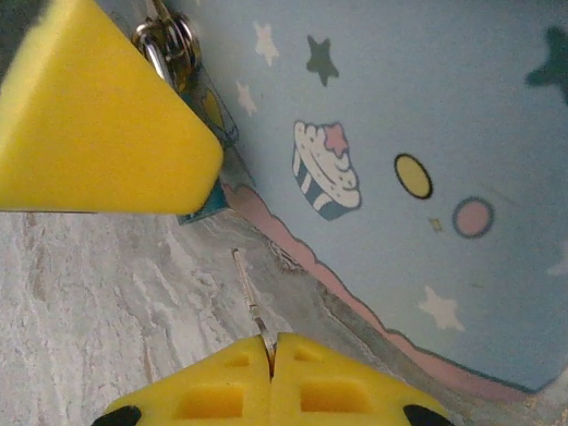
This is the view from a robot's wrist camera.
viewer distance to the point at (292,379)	73 mm
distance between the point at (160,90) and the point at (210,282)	130 mm
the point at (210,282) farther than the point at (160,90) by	119 mm
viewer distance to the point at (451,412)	135 mm
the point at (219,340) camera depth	174 mm
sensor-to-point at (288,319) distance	168 mm
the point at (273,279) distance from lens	178 mm
